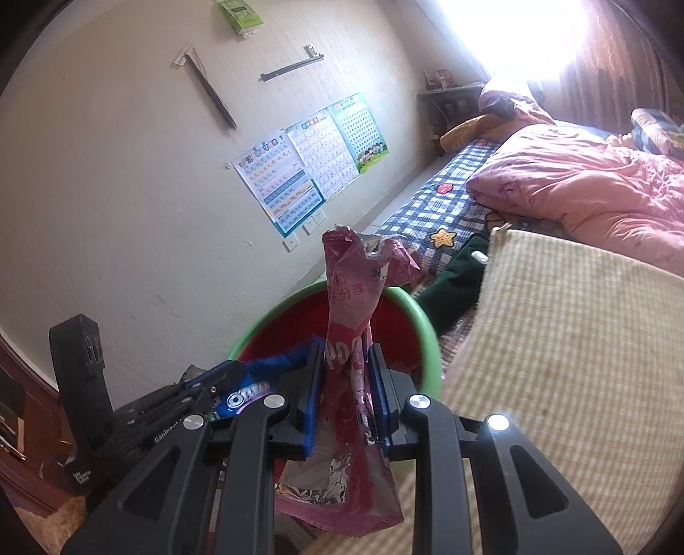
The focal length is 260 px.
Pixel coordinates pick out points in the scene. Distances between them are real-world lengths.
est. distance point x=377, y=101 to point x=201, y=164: 1.49 m.
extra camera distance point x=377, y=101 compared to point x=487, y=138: 0.53 m.
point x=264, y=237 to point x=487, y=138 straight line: 1.50 m.
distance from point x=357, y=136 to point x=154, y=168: 1.41 m.
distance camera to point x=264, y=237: 1.52 m.
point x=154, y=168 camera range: 0.98 m.
